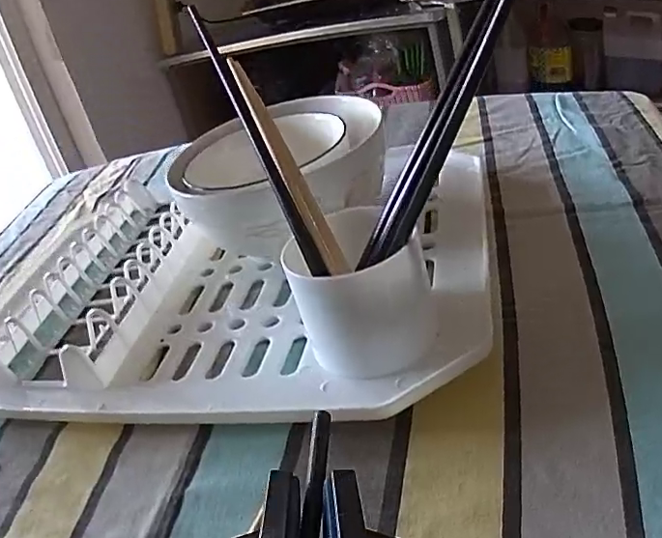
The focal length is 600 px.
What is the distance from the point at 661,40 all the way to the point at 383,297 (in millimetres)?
1353

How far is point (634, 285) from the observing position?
1.023ft

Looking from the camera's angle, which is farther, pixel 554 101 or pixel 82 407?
pixel 554 101

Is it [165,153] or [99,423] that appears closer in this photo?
[99,423]

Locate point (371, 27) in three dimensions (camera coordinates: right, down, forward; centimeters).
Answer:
(8.7, -50.3, 116.5)

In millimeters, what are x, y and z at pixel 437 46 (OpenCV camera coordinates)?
(221, -464, 1165)

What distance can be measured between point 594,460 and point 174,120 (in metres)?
1.438

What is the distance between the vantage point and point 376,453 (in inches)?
10.20

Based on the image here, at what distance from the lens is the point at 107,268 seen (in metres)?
0.460

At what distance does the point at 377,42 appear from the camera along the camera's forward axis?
1.277 m

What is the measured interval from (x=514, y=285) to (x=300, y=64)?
1253mm

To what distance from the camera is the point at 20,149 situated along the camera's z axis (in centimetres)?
132.9

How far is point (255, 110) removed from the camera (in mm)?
311

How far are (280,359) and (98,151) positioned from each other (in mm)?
1155

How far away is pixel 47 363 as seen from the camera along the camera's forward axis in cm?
37.2

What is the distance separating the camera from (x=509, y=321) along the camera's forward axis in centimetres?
31.2

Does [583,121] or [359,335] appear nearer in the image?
[359,335]
